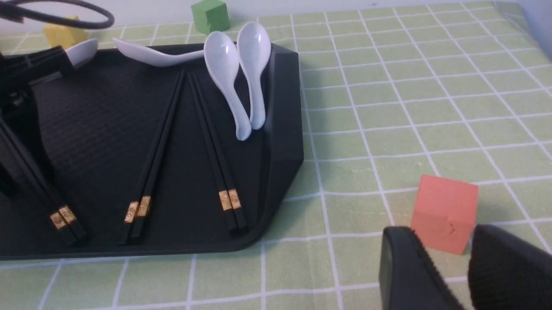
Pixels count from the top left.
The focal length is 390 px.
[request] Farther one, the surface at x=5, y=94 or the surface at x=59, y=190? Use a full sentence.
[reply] Comparing the surface at x=5, y=94 with the surface at x=59, y=190, the object at greater depth is the surface at x=59, y=190.
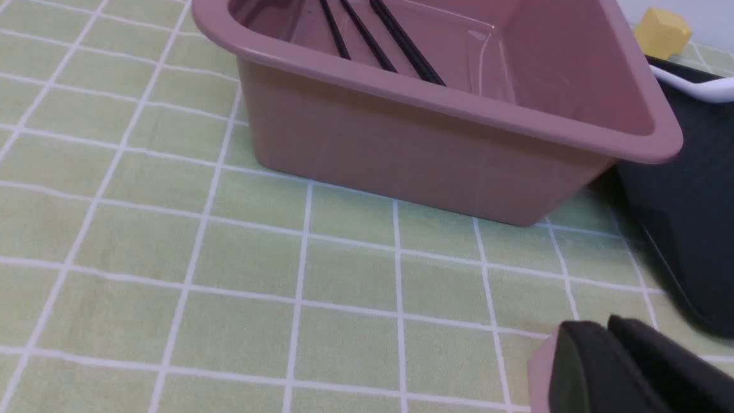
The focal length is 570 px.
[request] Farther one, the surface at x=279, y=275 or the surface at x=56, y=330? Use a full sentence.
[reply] Comparing the surface at x=279, y=275 with the surface at x=56, y=330, the object at greater depth is the surface at x=279, y=275.
